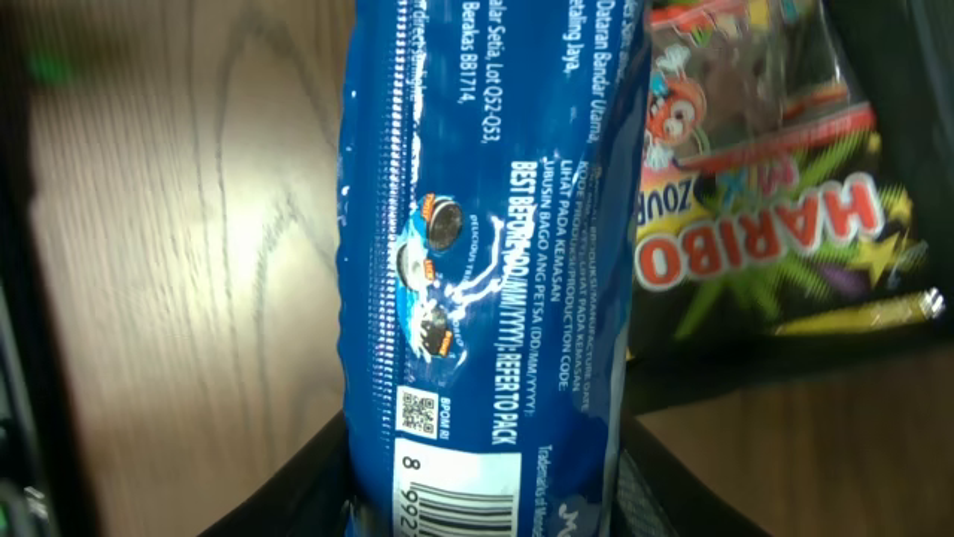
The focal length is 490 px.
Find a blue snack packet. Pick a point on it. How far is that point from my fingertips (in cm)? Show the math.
Where the fingertips would meet: pixel (471, 444), depth ≈ 9.5 cm
Blue snack packet: pixel (495, 84), depth ≈ 5.4 cm
Ahead = object depth - fingertip depth = 5.4 - 9.5 = -4.1 cm
Right of the fingertips ≈ 0.3 cm
Down from the fingertips ≈ -5.5 cm
Total distance = √(ahead² + right² + down²) = √((-4.1)² + 0.3² + (-5.5)²) = 6.9 cm
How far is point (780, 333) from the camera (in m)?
0.20
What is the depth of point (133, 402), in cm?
29.1
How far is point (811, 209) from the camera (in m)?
0.19
